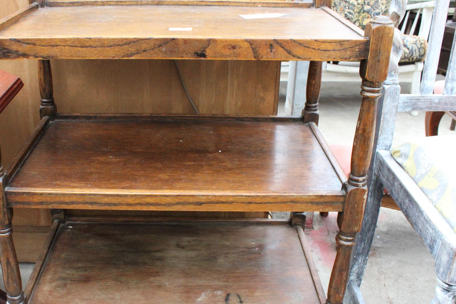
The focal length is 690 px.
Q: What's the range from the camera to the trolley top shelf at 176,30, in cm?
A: 117.4 cm from the camera.
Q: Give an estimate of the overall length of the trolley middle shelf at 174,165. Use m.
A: Maybe 0.634 m.
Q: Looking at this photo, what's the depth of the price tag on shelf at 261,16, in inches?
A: Somewhere near 52.6 in.
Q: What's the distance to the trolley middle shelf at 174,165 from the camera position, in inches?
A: Maybe 52.6 in.
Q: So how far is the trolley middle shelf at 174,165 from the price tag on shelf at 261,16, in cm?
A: Somewhere around 33.2 cm.
